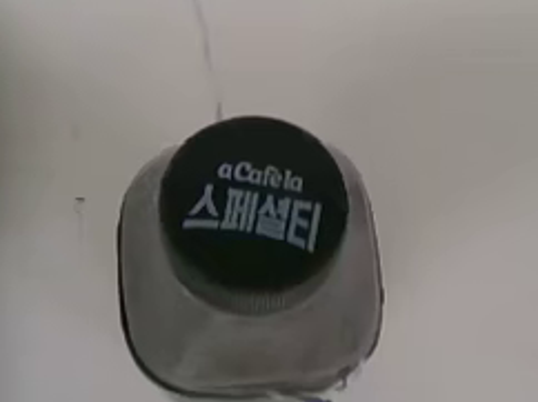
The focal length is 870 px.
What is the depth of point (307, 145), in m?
0.179
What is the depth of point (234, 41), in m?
0.369
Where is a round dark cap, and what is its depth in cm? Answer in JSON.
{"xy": [254, 209], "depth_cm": 17.4}
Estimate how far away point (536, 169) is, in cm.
36.3
